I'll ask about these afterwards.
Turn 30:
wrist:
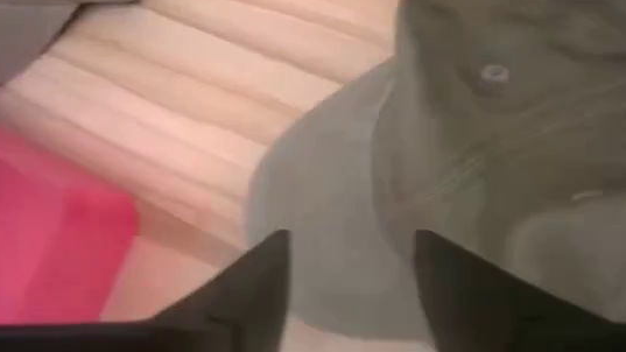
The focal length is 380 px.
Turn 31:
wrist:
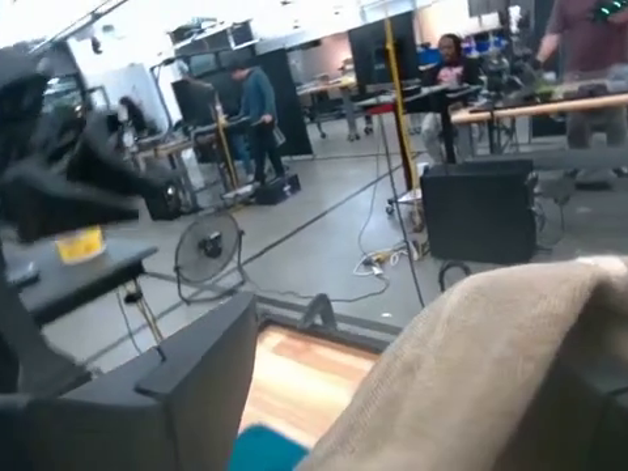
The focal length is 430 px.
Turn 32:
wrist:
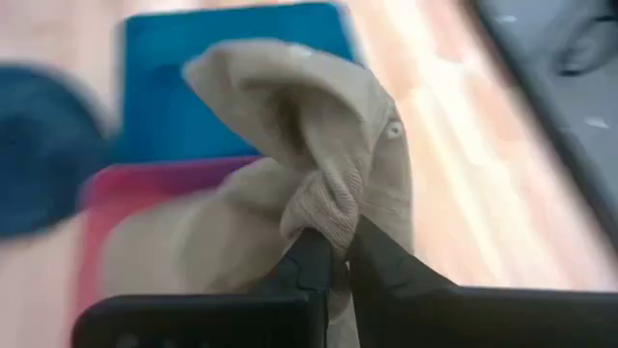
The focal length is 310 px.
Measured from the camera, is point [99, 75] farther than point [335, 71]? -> Yes
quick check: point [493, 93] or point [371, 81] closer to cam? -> Point [371, 81]
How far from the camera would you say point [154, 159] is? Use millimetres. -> About 348 millimetres
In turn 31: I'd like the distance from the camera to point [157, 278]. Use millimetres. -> About 3715 millimetres
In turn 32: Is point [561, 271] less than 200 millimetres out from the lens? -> No
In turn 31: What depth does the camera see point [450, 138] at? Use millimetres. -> About 3137 millimetres
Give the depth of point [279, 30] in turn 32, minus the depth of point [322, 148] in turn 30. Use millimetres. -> 176 millimetres
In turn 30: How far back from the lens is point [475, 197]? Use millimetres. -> About 195 millimetres
